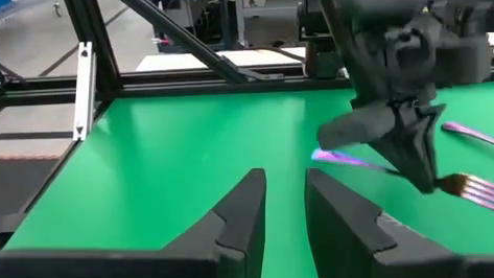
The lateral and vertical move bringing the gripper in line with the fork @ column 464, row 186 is 165 mm to the right and 92 mm down.
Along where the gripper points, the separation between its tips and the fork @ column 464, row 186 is 147 mm.
